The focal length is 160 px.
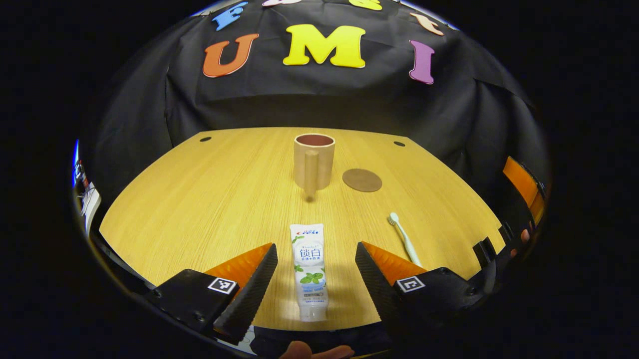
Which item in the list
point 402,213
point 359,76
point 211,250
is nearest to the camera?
point 211,250

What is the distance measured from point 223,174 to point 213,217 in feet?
0.462

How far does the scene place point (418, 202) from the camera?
276 millimetres

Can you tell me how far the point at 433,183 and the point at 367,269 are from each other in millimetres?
364

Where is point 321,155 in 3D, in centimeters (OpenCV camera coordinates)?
(0.6, -4.9, 24.9)

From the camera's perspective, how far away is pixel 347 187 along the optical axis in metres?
0.306

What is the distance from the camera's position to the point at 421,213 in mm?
251

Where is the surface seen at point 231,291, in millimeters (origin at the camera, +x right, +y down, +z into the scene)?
(-47, 67, 58)

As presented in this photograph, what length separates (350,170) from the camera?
1.180ft

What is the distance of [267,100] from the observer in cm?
56.8

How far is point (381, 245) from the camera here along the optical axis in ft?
0.646

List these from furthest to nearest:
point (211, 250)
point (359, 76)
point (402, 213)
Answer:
point (359, 76), point (402, 213), point (211, 250)

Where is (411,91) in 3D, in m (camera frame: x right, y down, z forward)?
(0.423, -0.469, 0.510)

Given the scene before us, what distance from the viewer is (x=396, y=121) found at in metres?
0.622

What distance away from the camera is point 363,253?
0.124 metres

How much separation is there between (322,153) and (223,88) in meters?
0.649

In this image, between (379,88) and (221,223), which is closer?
(221,223)

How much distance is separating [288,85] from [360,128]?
0.387 meters

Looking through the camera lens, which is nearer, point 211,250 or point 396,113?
point 211,250

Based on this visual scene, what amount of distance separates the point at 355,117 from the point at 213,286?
73.8 cm

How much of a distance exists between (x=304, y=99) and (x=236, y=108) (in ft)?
1.015

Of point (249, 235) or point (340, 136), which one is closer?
point (249, 235)

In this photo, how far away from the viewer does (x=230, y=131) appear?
59.5 cm
